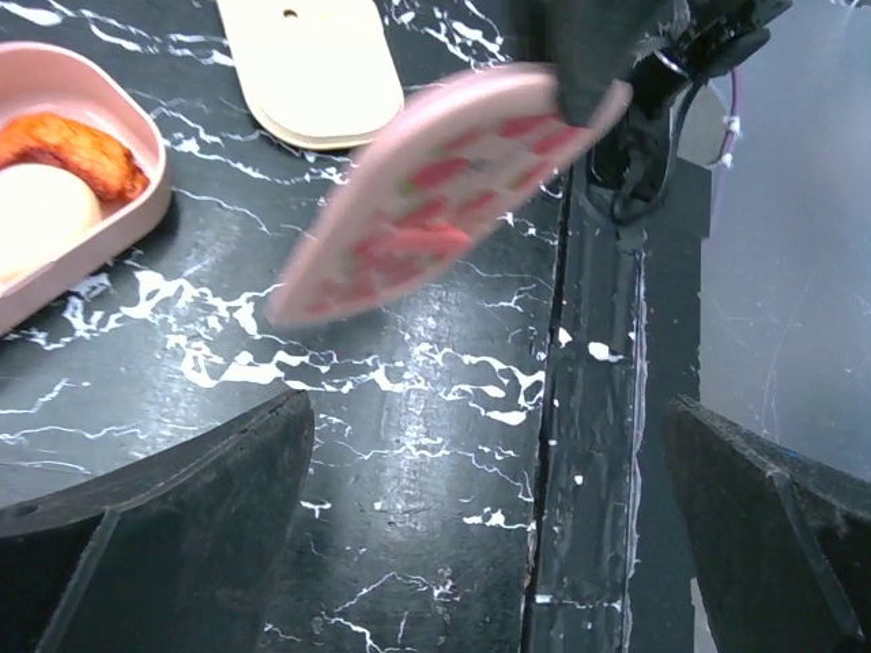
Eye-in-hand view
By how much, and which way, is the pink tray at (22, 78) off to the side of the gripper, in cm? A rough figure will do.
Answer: Left by 24 centimeters.
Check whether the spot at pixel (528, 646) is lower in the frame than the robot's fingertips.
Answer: Yes.
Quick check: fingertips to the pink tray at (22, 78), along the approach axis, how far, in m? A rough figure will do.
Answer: 0.21 meters.
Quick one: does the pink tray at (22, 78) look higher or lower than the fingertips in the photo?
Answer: Higher.
